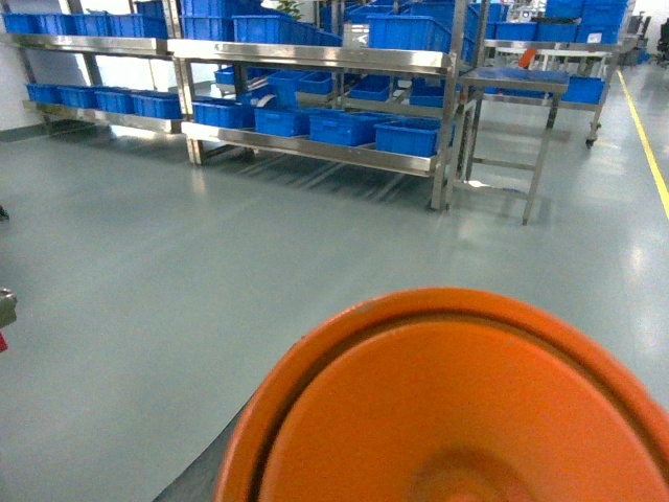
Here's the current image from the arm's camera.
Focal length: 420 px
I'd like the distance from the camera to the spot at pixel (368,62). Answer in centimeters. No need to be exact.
224 centimeters
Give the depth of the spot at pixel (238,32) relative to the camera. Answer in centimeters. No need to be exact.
254 centimeters
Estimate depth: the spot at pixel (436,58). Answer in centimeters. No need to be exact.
209 centimeters
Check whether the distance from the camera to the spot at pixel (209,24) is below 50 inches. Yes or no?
no
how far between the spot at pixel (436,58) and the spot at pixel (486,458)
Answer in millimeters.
2267 millimeters
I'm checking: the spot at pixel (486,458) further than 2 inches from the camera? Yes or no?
yes
